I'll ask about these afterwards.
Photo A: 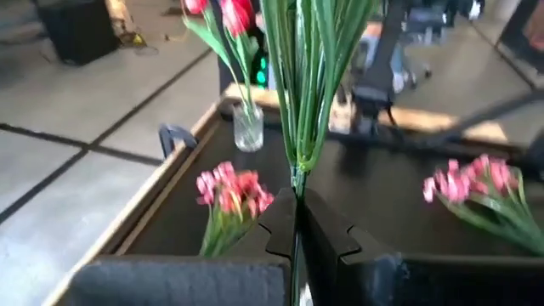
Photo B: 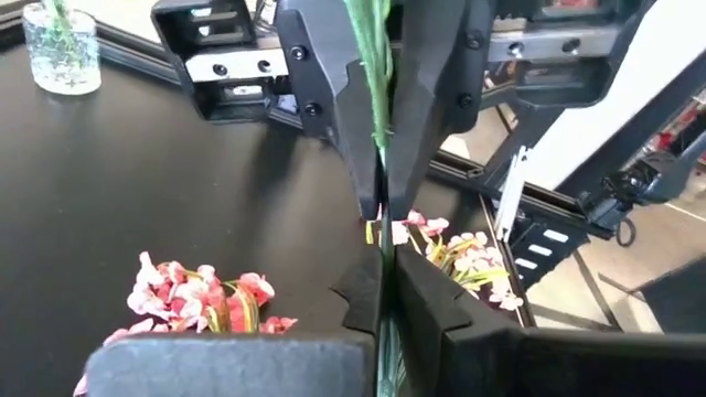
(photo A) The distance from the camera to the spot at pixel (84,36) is 3.00 meters.
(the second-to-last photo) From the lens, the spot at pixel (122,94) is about 2.58 meters away.
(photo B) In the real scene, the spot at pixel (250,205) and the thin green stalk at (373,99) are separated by 0.35 meters, point to point.
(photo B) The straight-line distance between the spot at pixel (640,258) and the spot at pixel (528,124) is 2.77 meters.
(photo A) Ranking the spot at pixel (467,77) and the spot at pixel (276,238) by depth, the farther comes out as the spot at pixel (467,77).
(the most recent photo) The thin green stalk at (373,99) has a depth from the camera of 0.10 meters.
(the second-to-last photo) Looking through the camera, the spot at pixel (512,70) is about 3.12 meters away.
